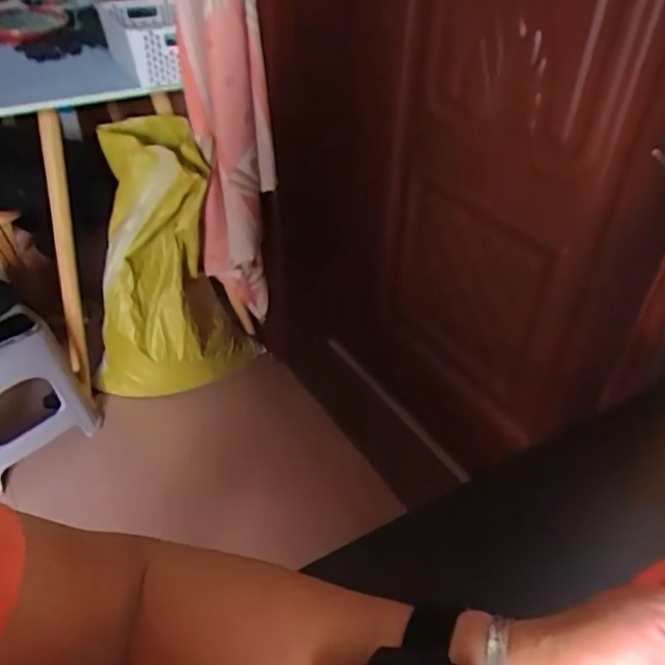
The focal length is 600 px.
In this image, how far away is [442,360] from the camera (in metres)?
1.582

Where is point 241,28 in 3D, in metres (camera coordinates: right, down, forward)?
(-0.147, -0.491, 0.968)

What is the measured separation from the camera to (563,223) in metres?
1.061

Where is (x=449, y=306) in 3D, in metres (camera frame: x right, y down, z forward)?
(0.282, -0.064, 1.445)

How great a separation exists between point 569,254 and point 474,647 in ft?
3.175

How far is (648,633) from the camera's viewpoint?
0.240 metres

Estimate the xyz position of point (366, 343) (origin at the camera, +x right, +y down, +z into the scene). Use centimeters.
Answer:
(9.7, 3.2, 170.0)

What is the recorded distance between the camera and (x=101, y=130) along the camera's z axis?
120.4cm

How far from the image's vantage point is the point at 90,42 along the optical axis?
139.5cm

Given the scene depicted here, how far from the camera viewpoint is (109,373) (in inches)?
57.74

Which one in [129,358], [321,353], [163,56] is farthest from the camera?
[321,353]

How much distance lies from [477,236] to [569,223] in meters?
0.199

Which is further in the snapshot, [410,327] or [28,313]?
[410,327]

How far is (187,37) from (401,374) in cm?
100.9

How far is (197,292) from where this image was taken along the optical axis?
4.761ft

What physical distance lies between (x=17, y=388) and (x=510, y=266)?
1026 millimetres

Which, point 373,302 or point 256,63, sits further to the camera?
point 373,302

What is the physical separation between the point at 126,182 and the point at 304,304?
59.8cm

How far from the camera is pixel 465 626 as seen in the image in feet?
0.894

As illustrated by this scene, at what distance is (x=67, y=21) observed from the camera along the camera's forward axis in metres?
1.479

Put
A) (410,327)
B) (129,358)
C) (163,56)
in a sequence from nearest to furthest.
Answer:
(163,56) < (129,358) < (410,327)

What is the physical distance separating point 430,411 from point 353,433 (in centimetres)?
27.4

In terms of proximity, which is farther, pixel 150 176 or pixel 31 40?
pixel 31 40
